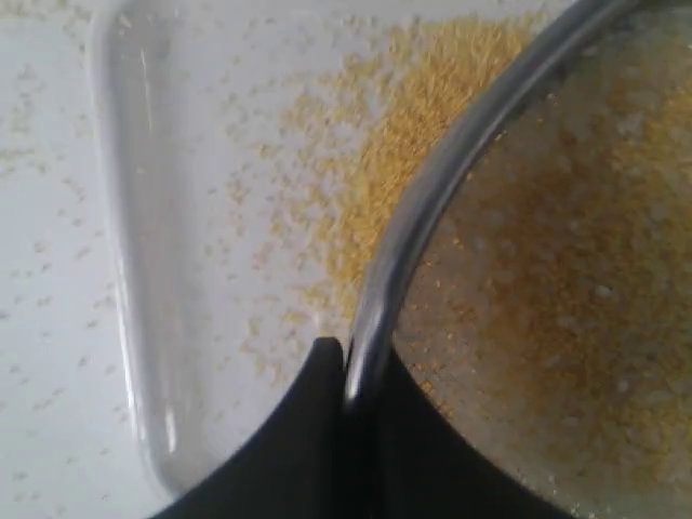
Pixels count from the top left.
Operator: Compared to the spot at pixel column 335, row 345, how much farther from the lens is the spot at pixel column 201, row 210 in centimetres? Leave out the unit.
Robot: 7.3
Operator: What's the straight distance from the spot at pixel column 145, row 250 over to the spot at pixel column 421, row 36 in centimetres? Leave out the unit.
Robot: 12.2
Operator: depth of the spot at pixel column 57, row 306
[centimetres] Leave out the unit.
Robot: 18.1
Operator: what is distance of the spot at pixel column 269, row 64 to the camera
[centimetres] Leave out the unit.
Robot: 18.6
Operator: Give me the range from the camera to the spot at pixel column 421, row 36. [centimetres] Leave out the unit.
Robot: 19.1
